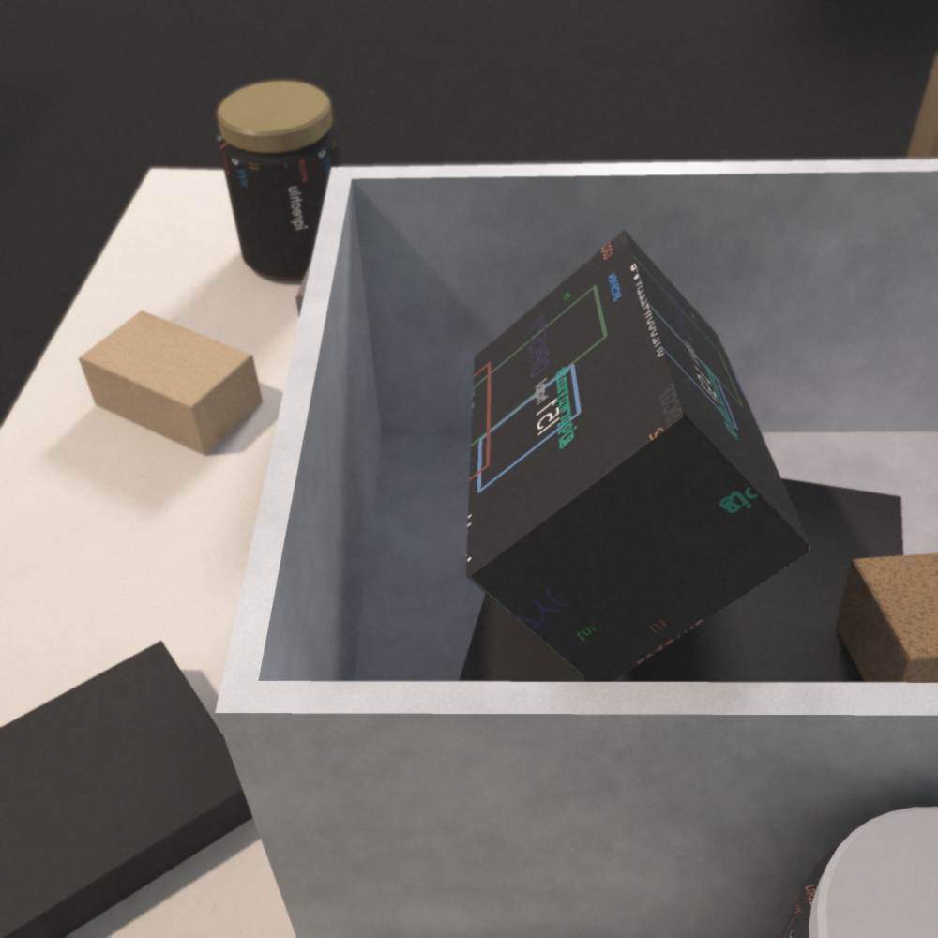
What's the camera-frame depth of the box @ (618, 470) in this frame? The camera is 12.6 inches from the box @ (618, 470).
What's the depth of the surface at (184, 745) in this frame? The camera is 18.1 inches from the surface at (184, 745).
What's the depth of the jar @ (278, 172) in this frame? The camera is 26.5 inches from the jar @ (278, 172).
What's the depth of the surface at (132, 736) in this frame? The camera is 18.3 inches from the surface at (132, 736).
